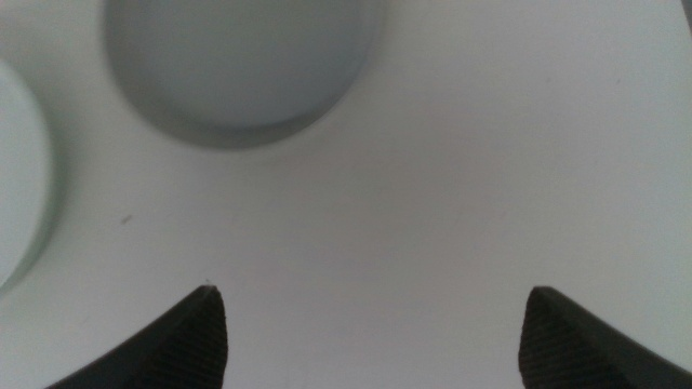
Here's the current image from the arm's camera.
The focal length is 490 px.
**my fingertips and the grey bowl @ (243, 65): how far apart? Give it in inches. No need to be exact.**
10

